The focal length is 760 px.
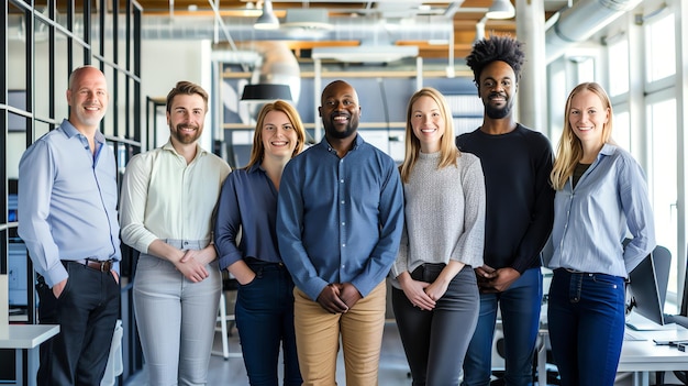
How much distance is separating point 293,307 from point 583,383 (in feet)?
3.73

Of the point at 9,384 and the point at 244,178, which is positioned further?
the point at 9,384

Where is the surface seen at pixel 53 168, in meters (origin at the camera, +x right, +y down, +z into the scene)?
(-1.15, -0.10, 2.98)

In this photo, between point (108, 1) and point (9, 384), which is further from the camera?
point (108, 1)

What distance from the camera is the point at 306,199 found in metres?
2.87

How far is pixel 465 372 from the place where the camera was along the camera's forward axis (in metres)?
3.07

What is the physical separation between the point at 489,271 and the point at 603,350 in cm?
52

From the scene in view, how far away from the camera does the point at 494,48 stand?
126 inches

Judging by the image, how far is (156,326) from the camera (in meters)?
3.03

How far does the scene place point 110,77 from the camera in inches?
320

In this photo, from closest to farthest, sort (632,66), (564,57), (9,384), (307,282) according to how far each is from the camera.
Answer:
(307,282) → (9,384) → (632,66) → (564,57)

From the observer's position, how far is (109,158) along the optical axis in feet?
10.8

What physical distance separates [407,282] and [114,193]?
53.5 inches

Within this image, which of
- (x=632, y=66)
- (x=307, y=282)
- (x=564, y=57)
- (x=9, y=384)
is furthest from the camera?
(x=564, y=57)

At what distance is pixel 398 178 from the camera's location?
2.88m

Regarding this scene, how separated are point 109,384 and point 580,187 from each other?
2.34 metres

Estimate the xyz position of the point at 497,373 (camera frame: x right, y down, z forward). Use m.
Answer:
(0.99, 1.17, 4.89)

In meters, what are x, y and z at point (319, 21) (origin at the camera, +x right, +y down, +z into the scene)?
(-0.25, -1.74, 7.66)

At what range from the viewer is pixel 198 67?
900 centimetres

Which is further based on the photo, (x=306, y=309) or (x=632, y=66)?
(x=632, y=66)

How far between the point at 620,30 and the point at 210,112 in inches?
199

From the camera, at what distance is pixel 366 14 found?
31.2ft

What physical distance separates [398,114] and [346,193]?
798cm
